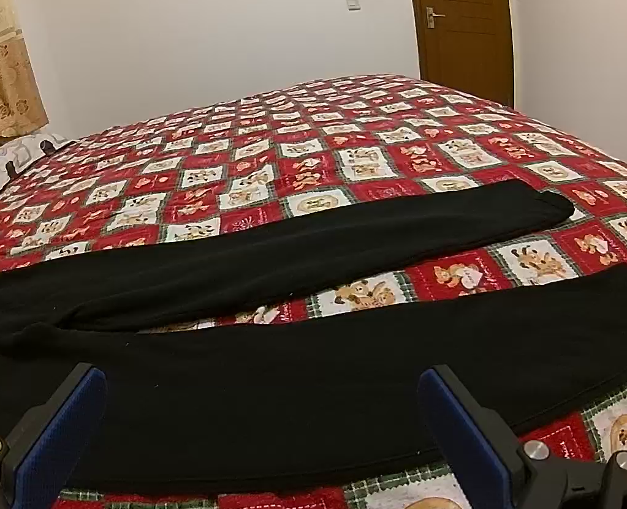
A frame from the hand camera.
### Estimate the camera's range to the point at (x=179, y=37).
around 1991 mm

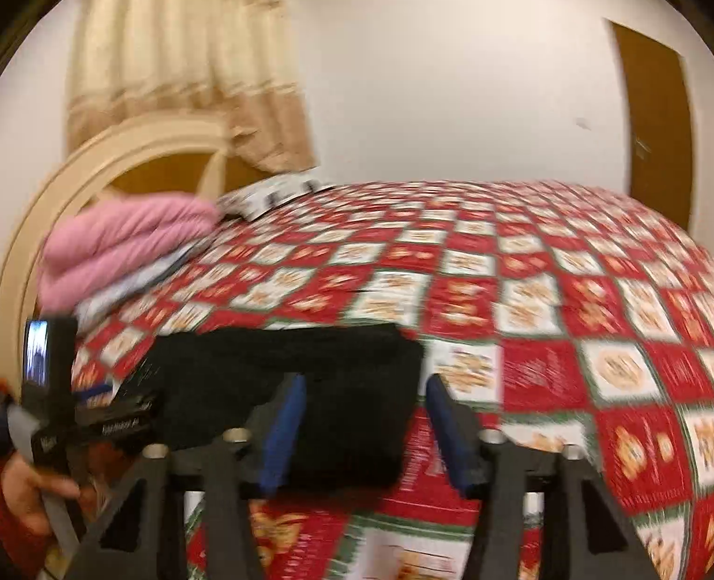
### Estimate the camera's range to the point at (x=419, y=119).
around 1869 mm

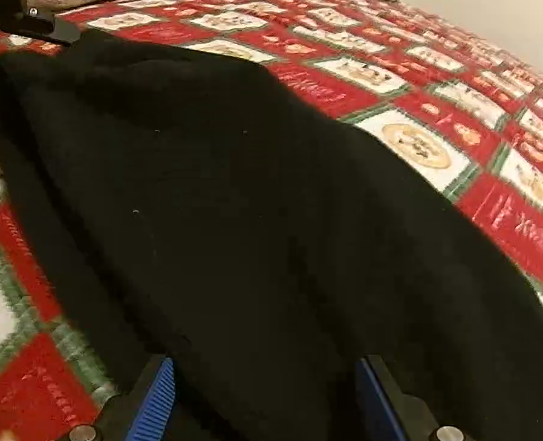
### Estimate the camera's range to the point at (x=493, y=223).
around 197 mm

